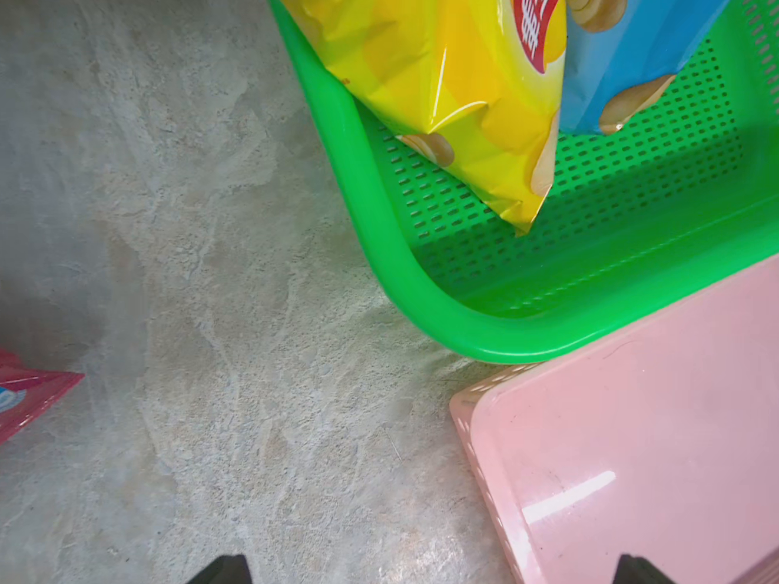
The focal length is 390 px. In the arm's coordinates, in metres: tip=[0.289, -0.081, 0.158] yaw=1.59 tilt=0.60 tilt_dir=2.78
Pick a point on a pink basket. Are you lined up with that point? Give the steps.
Pink basket: pixel (733, 443)
Going straight down, the gripper lands at: (377, 454)
Error right in the image: about 0.265 m
Error up in the image: about -0.005 m, ignoring height (the point only appears above the landing spot because of the viewpoint)
Image right, in the arm's axes = (cos(yaw), sin(yaw)) = (cos(1.59), sin(1.59)) = (-0.019, 1.000)
Image up, in the arm's axes = (-sin(yaw), cos(yaw)) = (-1.000, -0.019)
Move = error right * image right + error up * image up = 0.265 * (-0.019, 1.000) + (-0.005) * (-1.000, -0.019) = (0.000, 0.265) m
Target = tip + move = (0.289, -0.081) + (0.000, 0.265) = (0.289, 0.184) m
Length of the move = sqrt(0.000^2 + 0.265^2) = 0.265 m
Lined up (within 0.02 m)? 0.265 >= 0.02, so no
